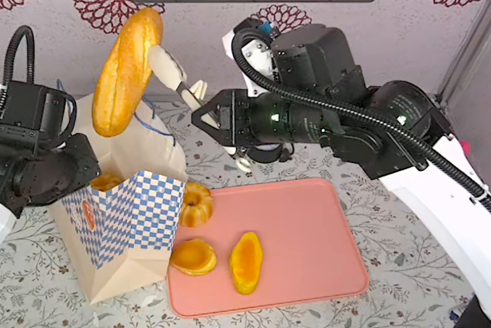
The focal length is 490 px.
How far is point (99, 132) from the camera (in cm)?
73.4
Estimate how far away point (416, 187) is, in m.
0.430
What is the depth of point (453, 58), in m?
1.192
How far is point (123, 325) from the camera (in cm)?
87.6
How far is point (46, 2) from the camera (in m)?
1.074
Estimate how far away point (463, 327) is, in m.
0.493
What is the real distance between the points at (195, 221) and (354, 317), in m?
0.344
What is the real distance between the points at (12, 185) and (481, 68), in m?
1.126
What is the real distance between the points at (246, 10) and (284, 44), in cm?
66.9
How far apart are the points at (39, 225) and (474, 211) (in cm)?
82.2
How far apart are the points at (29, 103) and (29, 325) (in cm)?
52.2
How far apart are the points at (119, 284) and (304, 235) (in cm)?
37.3
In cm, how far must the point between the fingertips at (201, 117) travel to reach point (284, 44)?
20.5
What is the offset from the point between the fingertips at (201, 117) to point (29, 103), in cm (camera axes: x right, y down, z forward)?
-18.7, -0.9, -11.2
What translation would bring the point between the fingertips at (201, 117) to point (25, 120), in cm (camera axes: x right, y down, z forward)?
-19.2, 1.0, -11.3
